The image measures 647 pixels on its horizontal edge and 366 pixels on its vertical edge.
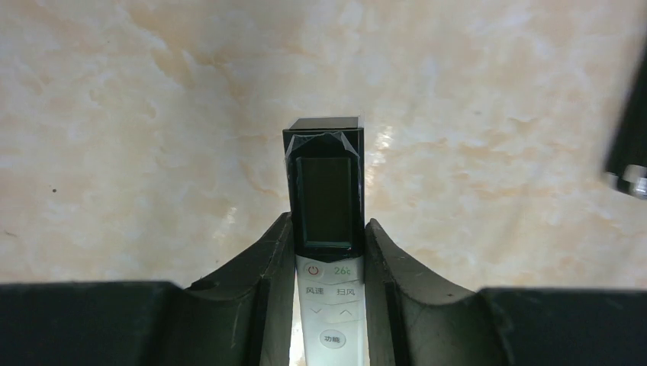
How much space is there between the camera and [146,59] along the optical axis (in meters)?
0.19

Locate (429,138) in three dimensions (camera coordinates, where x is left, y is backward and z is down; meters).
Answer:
(-0.074, -0.244, -0.033)

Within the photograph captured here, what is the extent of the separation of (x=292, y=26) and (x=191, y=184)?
12.0 centimetres

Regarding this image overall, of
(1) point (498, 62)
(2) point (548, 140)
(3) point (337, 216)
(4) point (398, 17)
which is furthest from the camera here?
(2) point (548, 140)

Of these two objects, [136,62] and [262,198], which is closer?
[136,62]

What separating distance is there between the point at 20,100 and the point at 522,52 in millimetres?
323

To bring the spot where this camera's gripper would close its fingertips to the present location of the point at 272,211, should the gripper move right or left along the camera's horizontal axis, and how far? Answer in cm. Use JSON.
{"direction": "left", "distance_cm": 4.0}

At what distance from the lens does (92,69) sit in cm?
18.6

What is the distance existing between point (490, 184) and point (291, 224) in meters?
0.20

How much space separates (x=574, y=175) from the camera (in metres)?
0.28

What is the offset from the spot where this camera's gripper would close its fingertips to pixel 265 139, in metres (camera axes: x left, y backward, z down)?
(0.042, -0.070, -0.048)

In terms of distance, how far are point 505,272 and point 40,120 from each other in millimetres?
371

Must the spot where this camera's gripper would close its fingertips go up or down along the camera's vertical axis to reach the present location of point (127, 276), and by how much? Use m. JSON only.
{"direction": "down", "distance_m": 0.047}

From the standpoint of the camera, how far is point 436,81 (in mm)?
231

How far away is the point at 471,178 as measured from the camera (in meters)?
0.26

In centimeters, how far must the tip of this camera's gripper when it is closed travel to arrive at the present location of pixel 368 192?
10.4

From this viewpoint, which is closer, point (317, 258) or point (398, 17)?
point (317, 258)

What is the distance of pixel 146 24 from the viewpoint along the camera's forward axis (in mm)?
185

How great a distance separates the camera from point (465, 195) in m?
0.27

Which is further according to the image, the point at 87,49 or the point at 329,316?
the point at 87,49

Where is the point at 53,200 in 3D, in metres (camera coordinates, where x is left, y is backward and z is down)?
(0.173, -0.205, 0.011)

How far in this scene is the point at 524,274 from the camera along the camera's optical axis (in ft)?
1.02

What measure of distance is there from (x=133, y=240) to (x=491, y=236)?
0.28 meters

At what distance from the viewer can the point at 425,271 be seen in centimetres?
8.7

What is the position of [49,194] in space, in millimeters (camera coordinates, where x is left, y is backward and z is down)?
(174, -203, 7)

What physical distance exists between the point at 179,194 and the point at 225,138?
1.93 inches

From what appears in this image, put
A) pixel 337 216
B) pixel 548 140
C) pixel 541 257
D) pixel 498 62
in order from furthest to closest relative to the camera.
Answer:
pixel 541 257
pixel 548 140
pixel 498 62
pixel 337 216
